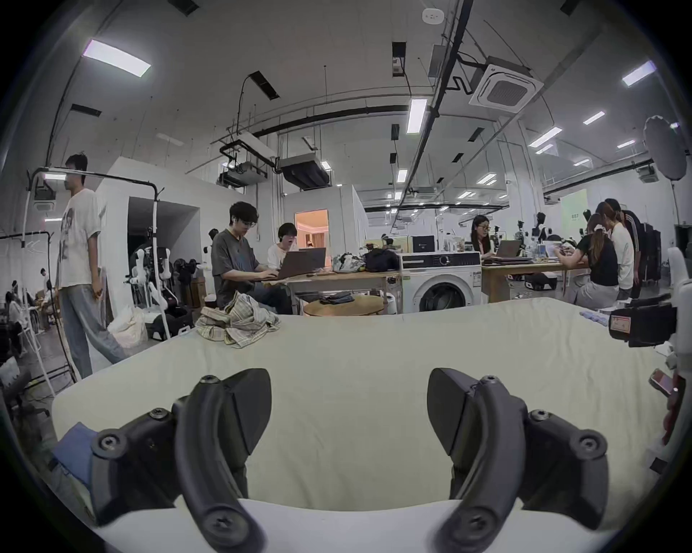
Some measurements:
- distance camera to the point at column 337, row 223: 6.19 metres
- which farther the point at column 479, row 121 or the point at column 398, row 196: The point at column 398, row 196
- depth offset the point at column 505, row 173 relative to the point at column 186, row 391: 4.39 metres
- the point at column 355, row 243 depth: 6.28 metres
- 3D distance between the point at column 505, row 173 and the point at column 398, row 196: 4.28 metres
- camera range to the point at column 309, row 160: 4.56 metres
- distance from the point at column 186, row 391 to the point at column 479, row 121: 8.27 metres
